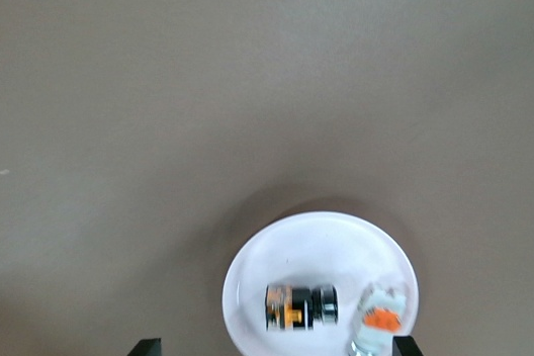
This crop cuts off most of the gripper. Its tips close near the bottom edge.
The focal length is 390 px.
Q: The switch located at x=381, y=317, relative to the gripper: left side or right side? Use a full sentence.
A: From the hand's current position, the switch located at x=381, y=317 is to the right.
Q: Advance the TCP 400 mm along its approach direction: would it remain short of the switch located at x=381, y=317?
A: No
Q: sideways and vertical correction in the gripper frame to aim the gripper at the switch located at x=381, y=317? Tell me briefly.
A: Move 86 mm right and 70 mm down.
